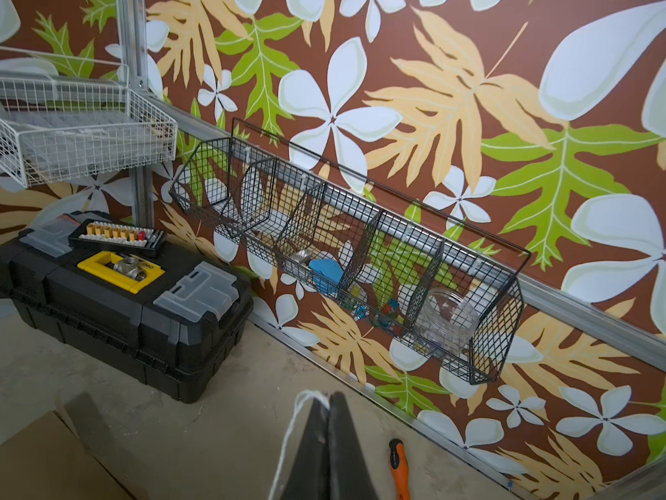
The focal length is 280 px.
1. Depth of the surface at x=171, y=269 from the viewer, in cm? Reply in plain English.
The estimated depth of the surface at x=171, y=269 from the camera is 52.4 centimeters.
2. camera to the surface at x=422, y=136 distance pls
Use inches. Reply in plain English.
Along the camera's viewing axis, the surface at x=422, y=136 is 17.3 inches out.
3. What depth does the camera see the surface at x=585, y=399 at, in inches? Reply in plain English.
The surface at x=585, y=399 is at a depth of 19.6 inches.
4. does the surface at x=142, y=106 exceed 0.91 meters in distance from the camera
No.
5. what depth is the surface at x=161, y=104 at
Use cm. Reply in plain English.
Relative to the camera, the surface at x=161, y=104 sits at a depth of 59.9 centimeters.
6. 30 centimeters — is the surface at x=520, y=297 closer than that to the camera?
No.
